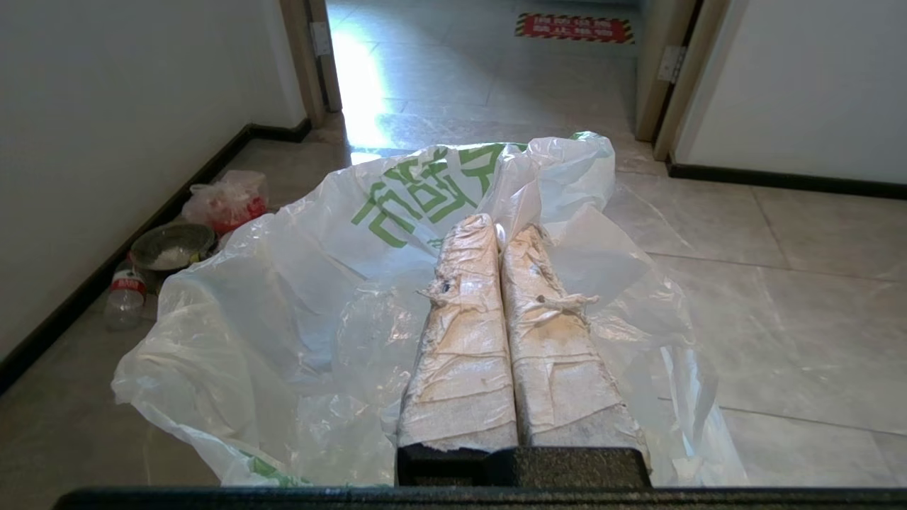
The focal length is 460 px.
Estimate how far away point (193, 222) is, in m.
1.121
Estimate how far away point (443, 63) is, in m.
2.059
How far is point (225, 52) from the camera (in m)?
1.362
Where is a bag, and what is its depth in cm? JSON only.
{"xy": [228, 202], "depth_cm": 113.4}
